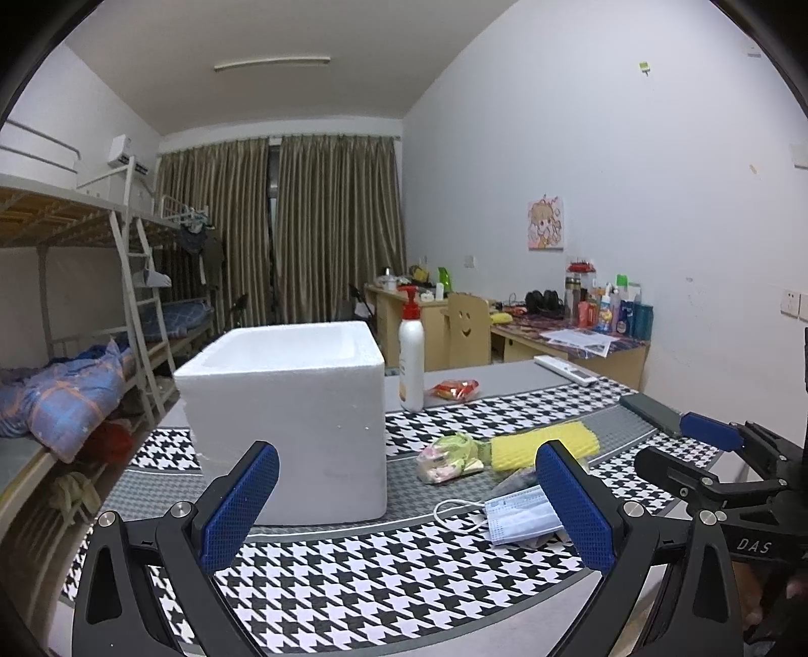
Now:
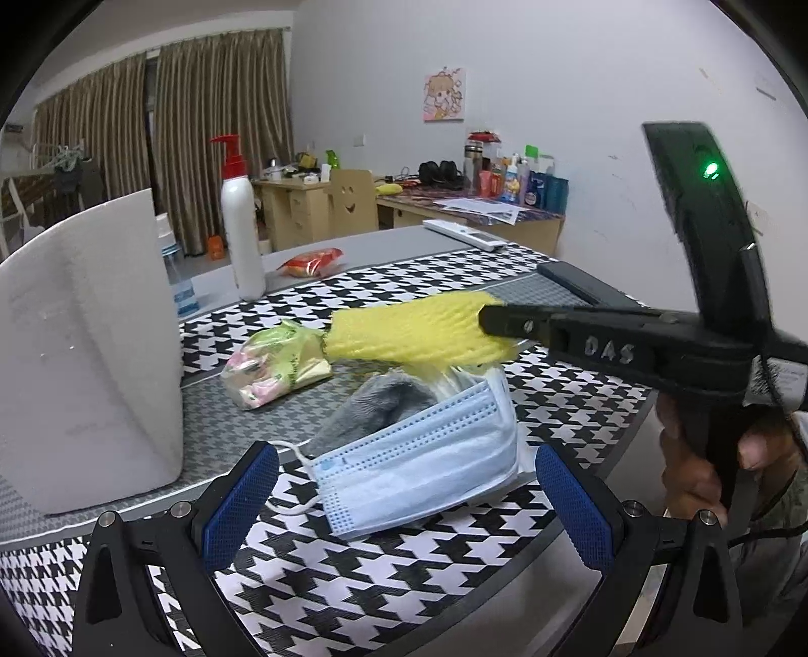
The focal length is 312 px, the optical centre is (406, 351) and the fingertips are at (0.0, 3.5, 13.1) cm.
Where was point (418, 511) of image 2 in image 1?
[539, 532]
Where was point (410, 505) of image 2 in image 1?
[535, 527]
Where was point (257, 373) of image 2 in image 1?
[440, 462]
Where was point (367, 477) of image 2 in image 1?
[515, 512]
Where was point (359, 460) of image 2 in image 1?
[513, 503]
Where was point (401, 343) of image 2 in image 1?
[530, 455]
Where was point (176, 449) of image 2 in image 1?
[385, 499]
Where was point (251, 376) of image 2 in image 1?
[436, 463]
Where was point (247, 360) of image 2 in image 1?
[435, 453]
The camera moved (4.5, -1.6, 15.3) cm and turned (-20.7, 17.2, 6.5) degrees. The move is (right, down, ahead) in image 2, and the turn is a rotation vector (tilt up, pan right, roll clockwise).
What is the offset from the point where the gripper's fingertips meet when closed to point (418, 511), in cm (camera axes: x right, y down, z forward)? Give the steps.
Match in image 1: (539, 532)
Lens distortion: too large to triangulate
Depth ~ 12.4 cm
Right of the camera ~ 0.5 cm
Down from the camera ~ 7.0 cm
From the fingertips = (right, down, depth) - fingertips = (0.5, 7.0, 12.4) - (0.0, 3.5, 13.1) = (0.5, 3.5, -0.7) cm
Between the fingers? no
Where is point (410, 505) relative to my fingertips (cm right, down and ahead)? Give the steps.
Match in image 1: (535, 527)
Lens distortion: too large to triangulate
Depth ~ 12.4 cm
Right of the camera ~ 0.2 cm
Down from the camera ~ 6.7 cm
From the fingertips = (right, down, depth) - fingertips = (0.2, 6.7, 12.4) - (0.0, 3.5, 13.1) = (0.2, 3.2, -0.7) cm
Between the fingers? no
